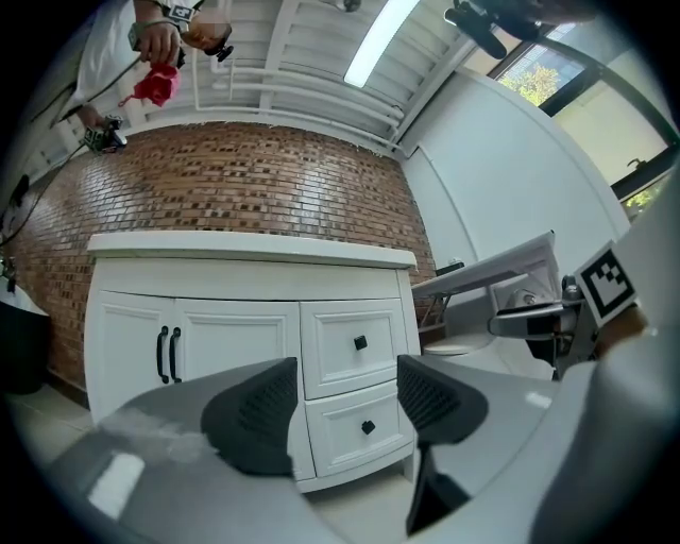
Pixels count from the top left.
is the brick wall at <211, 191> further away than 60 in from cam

No

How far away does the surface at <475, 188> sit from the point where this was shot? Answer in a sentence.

In this image, the depth of the surface at <475, 188> is roughly 95 cm.

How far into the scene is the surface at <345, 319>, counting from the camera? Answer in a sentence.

Seen from the camera, the surface at <345, 319> lies at a depth of 38 cm.

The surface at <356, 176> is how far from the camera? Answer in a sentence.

The camera is separated from the surface at <356, 176> by 136 cm.

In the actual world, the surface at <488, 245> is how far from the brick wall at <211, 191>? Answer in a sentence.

The actual distance between the surface at <488, 245> and the brick wall at <211, 191> is close to 196 cm.

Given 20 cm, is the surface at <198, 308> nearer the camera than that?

No

